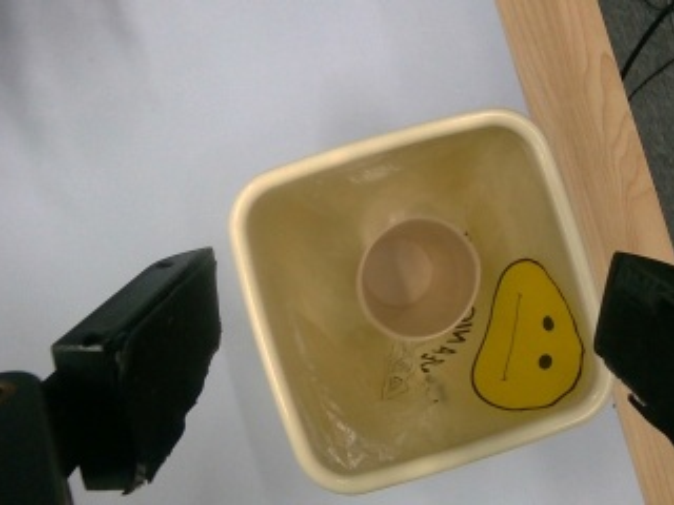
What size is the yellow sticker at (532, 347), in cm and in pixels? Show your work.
Real size ≈ 7.1 cm
Edges: (514, 409), (553, 281)
Size in the image = √((553 − 514)² + (409 − 281)²) = 134 px
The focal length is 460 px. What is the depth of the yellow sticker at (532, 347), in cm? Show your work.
Distance = focal length × real size ÷ size in the image = 460 × 7.1 ÷ 134 = 24.4 cm
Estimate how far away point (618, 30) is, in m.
1.132
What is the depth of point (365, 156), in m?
0.217
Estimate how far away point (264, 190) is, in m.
0.213
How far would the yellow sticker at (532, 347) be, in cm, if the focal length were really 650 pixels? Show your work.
Distance = focal length × real size ÷ size in the image = 650 × 7.1 ÷ 134 = 34.4 cm
